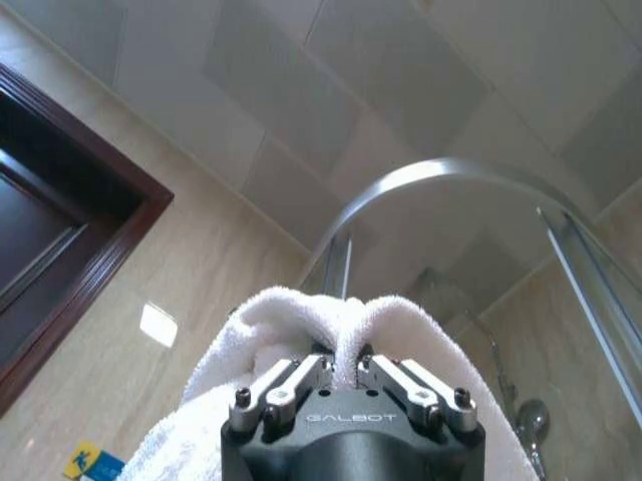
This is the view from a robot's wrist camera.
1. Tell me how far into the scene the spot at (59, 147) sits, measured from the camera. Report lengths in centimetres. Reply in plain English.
The spot at (59, 147) is at a depth of 118 cm.
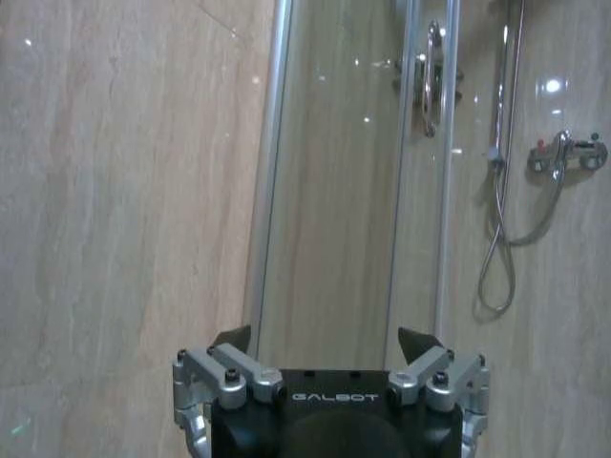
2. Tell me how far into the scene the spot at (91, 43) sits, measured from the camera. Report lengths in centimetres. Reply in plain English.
The spot at (91, 43) is at a depth of 54 cm.
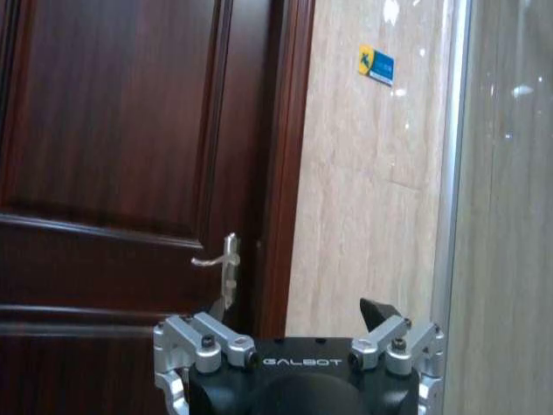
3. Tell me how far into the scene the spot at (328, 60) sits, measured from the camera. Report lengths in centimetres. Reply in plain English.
The spot at (328, 60) is at a depth of 73 cm.
